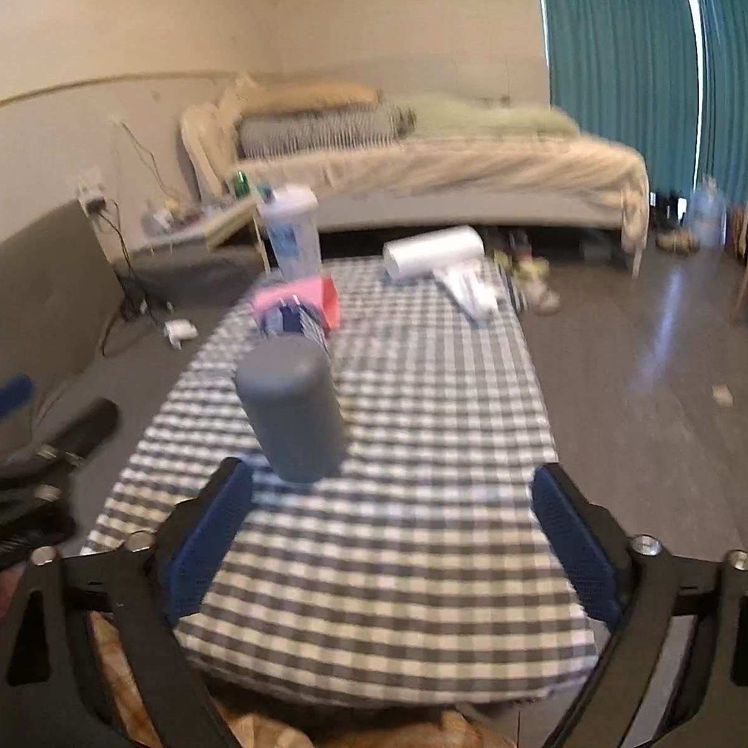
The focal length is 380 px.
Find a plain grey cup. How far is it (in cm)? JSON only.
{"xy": [285, 387], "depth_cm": 23.9}
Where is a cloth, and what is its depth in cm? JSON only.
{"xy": [405, 578], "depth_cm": 22.0}
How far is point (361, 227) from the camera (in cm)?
168.2
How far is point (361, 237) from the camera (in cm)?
199.1
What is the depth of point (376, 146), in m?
1.578
